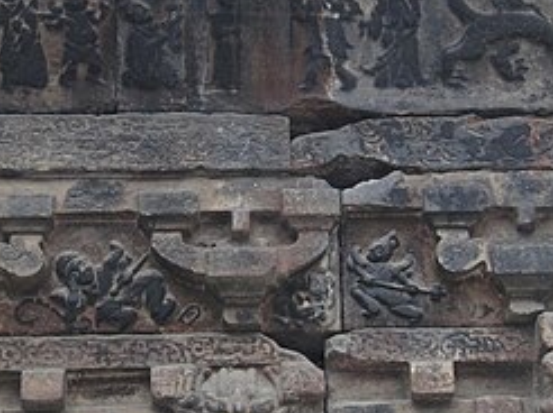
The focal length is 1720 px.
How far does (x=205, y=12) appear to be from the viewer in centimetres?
553

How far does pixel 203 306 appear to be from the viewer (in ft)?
17.0

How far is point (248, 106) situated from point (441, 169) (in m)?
0.64

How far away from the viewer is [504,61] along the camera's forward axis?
5547 mm

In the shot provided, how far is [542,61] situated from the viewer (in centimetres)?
557

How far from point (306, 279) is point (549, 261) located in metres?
0.72

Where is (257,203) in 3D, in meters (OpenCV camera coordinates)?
(-0.06, -0.01, 5.21)

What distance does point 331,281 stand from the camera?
17.1ft

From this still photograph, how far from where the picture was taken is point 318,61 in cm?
550

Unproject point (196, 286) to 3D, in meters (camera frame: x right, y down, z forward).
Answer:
(-0.24, 0.24, 5.15)

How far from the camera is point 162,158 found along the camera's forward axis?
208 inches

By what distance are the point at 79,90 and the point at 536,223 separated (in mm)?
1501

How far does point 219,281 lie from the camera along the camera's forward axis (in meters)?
5.07

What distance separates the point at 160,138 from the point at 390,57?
31.6 inches

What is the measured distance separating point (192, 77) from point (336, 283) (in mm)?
829

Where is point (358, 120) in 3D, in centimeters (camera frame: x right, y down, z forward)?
(26, -28, 548)

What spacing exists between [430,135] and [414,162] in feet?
0.38

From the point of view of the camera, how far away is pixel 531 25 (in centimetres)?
554
